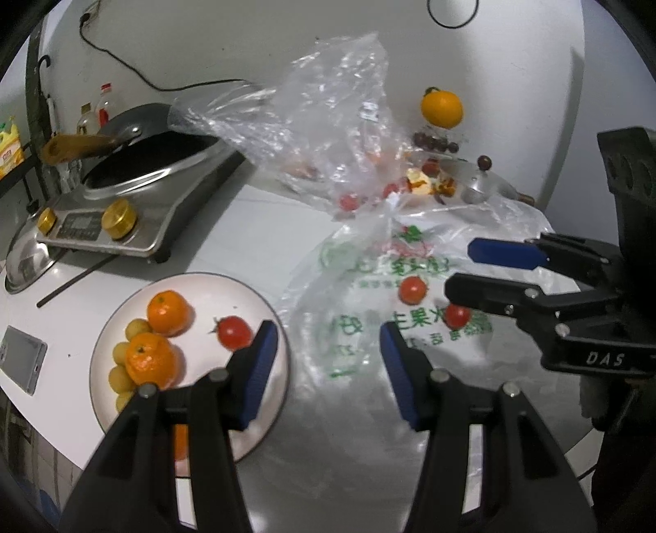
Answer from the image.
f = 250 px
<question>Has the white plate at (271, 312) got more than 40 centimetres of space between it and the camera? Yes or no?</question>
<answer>no</answer>
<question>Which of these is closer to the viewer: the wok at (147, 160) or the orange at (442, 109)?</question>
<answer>the wok</answer>
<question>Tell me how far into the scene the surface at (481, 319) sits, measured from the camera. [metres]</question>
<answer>0.233 metres</answer>
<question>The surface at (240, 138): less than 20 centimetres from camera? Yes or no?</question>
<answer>no</answer>
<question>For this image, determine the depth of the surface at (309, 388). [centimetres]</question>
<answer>17.4 centimetres</answer>
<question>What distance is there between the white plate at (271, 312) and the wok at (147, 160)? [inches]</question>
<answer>12.0 inches</answer>
